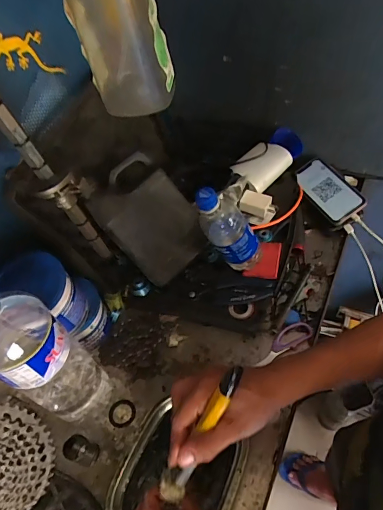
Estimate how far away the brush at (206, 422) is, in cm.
40.5
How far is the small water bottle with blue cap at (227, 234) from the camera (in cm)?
59.2
